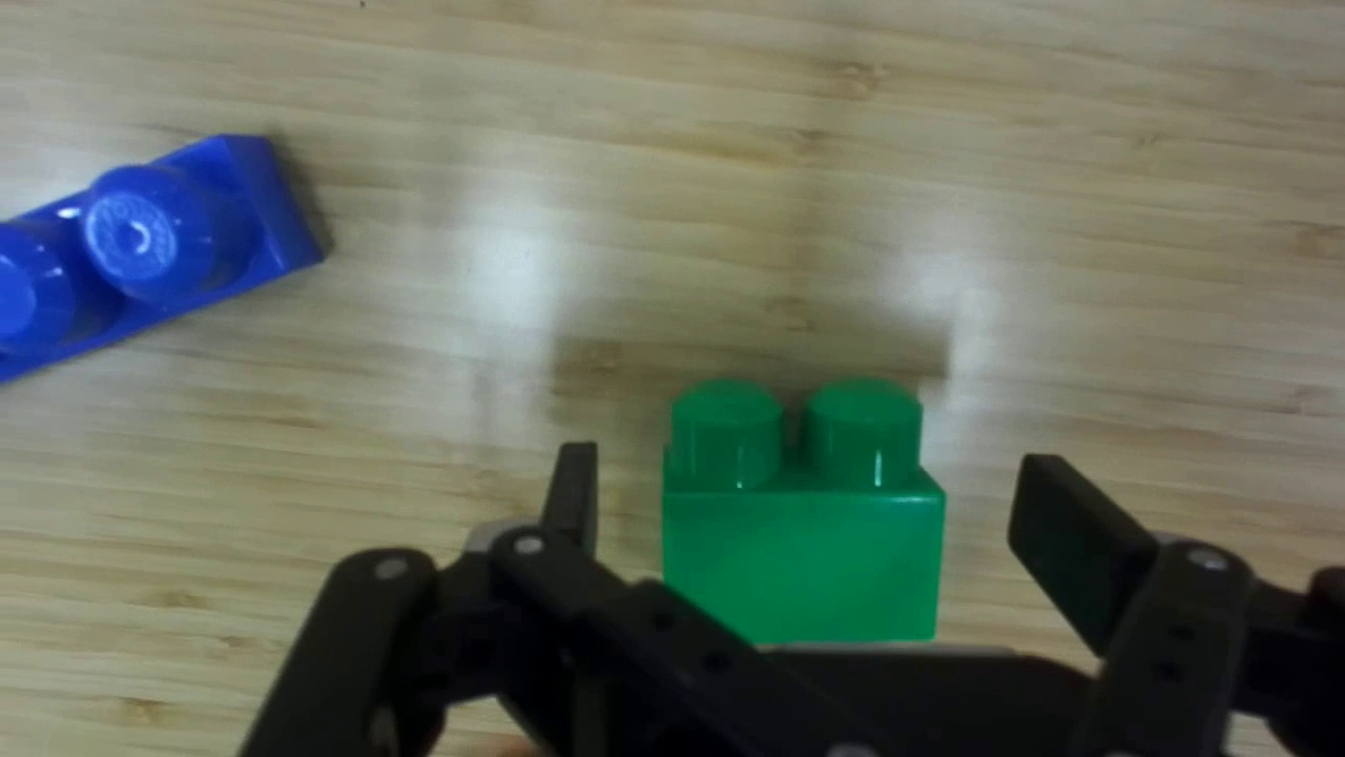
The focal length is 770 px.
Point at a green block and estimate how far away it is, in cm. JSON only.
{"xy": [805, 569], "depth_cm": 18.3}
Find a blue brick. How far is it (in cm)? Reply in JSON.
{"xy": [168, 237], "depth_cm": 15.4}
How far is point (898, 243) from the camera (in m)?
0.200
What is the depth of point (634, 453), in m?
0.215
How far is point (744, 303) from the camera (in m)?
0.204
